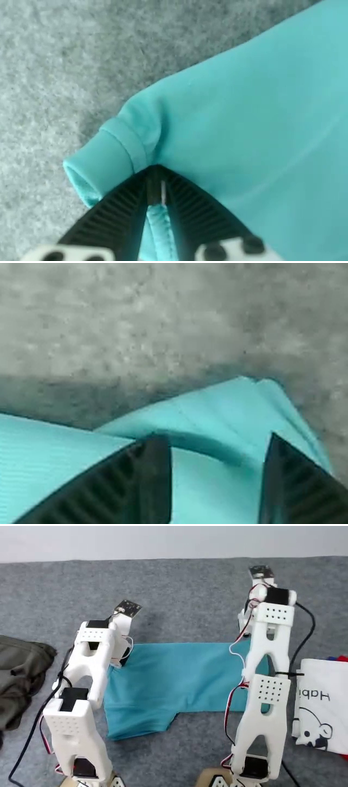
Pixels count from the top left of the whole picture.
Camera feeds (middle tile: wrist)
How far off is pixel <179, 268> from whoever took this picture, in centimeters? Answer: 15.0
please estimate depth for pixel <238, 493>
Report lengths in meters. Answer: 0.148
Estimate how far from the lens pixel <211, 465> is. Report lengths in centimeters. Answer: 14.5
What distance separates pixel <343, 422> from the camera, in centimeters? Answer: 16.2
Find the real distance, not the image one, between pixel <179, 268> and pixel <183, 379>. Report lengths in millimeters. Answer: 29
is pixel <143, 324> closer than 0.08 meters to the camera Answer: No
